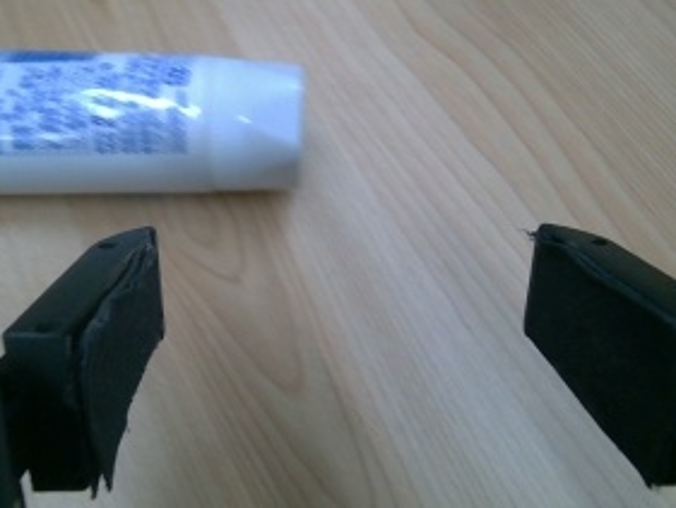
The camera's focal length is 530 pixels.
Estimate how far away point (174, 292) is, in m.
0.156
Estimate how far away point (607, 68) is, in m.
0.213
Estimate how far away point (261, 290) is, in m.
0.160
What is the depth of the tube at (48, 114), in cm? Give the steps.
Real size ≈ 4.0 cm
Edges: (48, 51), (48, 193)
Apparent size = 193 - 51 = 142 px
Distance = focal length × real size / apparent size = 530 × 4.0 / 142 = 14.9 cm
